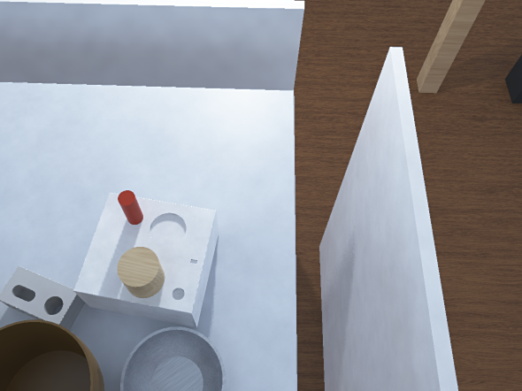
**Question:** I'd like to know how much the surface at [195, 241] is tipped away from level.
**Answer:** 0 degrees

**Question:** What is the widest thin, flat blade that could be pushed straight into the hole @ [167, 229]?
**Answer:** 5 cm

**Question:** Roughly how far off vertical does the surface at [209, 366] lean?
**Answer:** 48 degrees

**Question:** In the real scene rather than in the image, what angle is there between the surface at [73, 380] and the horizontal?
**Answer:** 0 degrees

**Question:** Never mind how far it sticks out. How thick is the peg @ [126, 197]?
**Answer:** 2 cm

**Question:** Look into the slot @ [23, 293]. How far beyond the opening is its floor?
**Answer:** 3 cm

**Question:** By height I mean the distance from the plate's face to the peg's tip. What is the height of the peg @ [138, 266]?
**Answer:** 5 cm

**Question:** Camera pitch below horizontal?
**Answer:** 62 degrees

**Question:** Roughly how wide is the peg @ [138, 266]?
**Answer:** 5 cm

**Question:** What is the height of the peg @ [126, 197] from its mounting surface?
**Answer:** 6 cm

